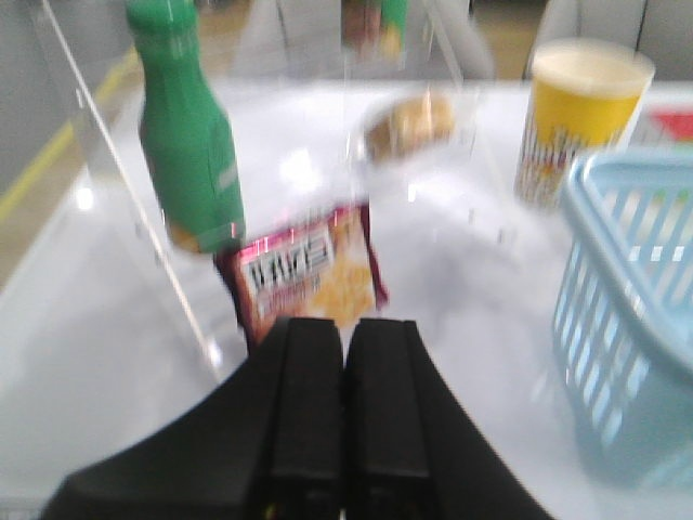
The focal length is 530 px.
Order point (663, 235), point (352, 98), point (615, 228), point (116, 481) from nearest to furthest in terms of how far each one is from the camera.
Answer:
point (116, 481)
point (615, 228)
point (663, 235)
point (352, 98)

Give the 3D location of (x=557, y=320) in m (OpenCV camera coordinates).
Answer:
(0.189, 0.076, 0.481)

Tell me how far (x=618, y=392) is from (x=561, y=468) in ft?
0.300

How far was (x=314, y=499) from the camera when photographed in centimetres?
7.1

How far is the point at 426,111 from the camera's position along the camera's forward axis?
0.498 meters

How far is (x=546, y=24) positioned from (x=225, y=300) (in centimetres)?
82.9

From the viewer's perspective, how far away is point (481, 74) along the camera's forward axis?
0.982 meters

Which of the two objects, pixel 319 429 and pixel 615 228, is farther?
pixel 615 228

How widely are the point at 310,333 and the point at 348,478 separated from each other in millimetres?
36

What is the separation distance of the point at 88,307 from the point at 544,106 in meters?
0.516

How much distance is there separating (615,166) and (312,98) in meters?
0.564

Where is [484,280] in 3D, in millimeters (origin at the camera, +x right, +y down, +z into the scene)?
(146, 47, 565)

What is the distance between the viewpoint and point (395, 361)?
0.319ft

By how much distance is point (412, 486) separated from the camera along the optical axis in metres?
0.070

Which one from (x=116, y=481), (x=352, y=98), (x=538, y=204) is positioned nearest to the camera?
(x=116, y=481)

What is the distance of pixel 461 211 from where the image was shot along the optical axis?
2.139 ft

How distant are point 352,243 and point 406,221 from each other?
19.4cm

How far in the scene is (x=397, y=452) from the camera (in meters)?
0.074

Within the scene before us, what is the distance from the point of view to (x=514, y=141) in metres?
0.776

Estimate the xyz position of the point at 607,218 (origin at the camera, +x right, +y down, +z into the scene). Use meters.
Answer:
(0.169, -0.012, 0.348)

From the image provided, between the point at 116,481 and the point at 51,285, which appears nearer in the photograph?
the point at 116,481

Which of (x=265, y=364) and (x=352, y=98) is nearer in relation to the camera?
(x=265, y=364)

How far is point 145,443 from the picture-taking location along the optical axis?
6.9 cm
